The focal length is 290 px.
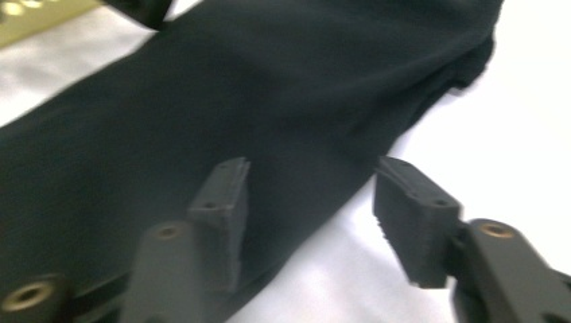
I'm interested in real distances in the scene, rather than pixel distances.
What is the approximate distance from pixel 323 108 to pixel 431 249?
78 mm

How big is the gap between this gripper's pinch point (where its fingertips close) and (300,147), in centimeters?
1.7

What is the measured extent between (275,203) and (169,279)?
0.179ft

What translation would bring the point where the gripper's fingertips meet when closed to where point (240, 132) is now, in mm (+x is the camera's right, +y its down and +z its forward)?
(-29, -21, 18)

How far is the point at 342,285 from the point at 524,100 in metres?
0.148

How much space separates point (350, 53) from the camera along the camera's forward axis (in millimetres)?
158

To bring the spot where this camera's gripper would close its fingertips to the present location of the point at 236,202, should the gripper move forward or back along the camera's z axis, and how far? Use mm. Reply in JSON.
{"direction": "back", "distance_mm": 38}

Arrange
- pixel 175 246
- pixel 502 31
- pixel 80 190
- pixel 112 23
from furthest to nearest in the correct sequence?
pixel 112 23 → pixel 502 31 → pixel 80 190 → pixel 175 246

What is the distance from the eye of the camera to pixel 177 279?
0.055 meters

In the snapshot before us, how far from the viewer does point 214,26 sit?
172mm

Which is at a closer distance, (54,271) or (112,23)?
(54,271)

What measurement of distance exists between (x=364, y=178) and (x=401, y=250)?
0.043 metres

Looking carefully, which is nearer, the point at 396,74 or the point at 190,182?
the point at 190,182

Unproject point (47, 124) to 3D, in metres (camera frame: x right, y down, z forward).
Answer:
(-0.121, -0.019, 0.148)

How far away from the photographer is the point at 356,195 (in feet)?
0.381

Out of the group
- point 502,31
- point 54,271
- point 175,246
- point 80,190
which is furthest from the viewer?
point 502,31

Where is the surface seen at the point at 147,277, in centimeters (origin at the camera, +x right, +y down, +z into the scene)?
(-2.6, 2.2, 5.5)

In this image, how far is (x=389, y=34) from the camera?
164mm

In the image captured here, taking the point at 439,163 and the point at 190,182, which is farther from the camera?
the point at 439,163

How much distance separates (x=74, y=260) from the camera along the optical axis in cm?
10.1

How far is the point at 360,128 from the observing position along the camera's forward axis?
5.13 inches

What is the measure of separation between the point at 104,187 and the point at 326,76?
0.370 ft

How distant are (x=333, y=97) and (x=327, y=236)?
62mm

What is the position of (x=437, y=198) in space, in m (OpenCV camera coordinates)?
(0.037, 0.009, 0.071)

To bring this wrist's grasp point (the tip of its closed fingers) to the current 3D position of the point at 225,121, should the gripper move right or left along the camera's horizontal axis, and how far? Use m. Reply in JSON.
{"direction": "left", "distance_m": 0.036}

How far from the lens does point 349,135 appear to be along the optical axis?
0.128 m

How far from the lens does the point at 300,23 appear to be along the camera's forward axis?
169mm
